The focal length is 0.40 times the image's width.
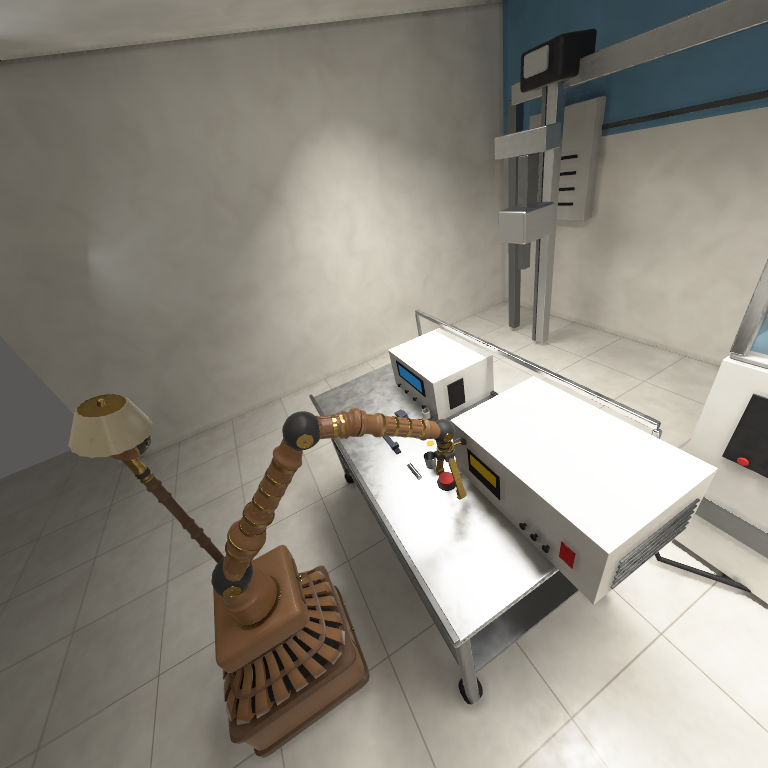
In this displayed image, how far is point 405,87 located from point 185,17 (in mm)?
1946

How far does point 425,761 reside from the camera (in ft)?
4.660

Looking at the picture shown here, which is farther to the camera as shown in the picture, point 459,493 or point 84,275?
point 84,275

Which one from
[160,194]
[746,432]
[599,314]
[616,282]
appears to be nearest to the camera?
[746,432]

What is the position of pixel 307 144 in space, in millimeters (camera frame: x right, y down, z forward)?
(-727, -2275, 3151)

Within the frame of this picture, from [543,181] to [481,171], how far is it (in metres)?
1.316

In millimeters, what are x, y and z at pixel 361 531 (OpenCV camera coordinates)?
(-162, 1059, 2382)

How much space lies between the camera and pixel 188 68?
2600 millimetres

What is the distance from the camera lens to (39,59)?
2273mm

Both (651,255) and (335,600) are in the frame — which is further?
(651,255)

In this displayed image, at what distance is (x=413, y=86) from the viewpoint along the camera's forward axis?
333.9 cm

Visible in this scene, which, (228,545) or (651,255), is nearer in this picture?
(228,545)

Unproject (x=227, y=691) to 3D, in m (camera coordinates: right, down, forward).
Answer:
(-0.673, 1.322, 1.427)

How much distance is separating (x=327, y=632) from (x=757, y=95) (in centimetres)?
413.8

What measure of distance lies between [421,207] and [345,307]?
1470mm

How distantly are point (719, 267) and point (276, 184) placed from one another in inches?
154.72

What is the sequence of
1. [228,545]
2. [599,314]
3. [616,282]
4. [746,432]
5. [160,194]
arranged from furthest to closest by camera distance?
[599,314]
[616,282]
[160,194]
[746,432]
[228,545]

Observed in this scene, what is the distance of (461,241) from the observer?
4.334 m

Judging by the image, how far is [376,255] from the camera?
3.908 meters

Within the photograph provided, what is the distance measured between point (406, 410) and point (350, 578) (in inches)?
44.99

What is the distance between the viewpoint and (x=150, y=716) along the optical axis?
174.9 cm

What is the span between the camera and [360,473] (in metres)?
1.688

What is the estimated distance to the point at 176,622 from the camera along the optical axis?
6.970 feet
